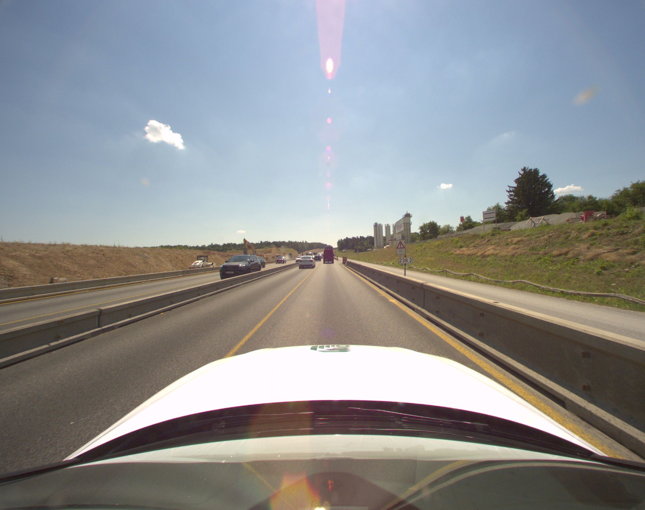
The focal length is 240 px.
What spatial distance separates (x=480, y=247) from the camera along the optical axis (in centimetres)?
2359

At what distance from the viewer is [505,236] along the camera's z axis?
22.6m

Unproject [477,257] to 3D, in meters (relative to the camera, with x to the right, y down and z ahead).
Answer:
(13.50, 0.37, 21.63)

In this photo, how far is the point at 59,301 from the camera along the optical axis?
8829 millimetres

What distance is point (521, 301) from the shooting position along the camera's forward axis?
7.54m

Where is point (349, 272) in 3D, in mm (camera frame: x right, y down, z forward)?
(1947, 1596, 21049)

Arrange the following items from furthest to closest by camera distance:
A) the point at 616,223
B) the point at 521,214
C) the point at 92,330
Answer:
the point at 521,214
the point at 616,223
the point at 92,330

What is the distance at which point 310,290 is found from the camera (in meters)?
10.5

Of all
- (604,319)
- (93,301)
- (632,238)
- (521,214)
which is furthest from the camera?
(521,214)

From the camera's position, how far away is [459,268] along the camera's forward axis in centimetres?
2118

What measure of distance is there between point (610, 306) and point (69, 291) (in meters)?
20.1

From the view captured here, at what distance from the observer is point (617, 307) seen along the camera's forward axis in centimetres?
686

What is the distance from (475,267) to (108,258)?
56616 millimetres

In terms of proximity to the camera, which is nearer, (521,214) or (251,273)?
(251,273)

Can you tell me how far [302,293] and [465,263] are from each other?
716 inches

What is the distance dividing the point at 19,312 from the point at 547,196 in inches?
4082

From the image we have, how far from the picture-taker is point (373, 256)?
222ft

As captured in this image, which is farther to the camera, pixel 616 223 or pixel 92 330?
pixel 616 223

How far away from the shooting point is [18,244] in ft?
110

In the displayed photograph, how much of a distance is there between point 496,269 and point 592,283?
22.5 feet

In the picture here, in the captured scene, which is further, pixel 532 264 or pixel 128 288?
pixel 532 264

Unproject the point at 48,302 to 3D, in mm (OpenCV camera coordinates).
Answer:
(-9899, 1720, 8568)

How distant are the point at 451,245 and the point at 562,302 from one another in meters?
24.0
